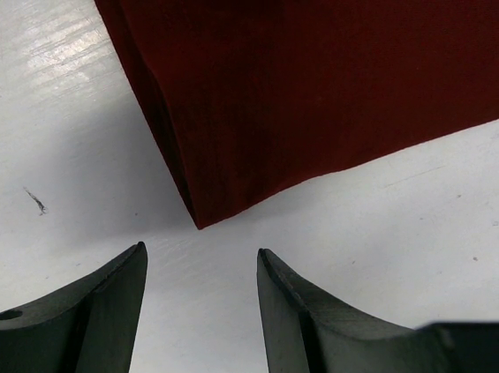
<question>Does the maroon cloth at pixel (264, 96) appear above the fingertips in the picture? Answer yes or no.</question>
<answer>Yes</answer>
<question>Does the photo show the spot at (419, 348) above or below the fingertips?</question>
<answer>Below</answer>
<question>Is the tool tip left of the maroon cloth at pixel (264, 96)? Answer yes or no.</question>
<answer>Yes</answer>
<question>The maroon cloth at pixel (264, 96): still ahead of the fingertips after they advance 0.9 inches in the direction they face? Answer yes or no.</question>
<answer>Yes</answer>
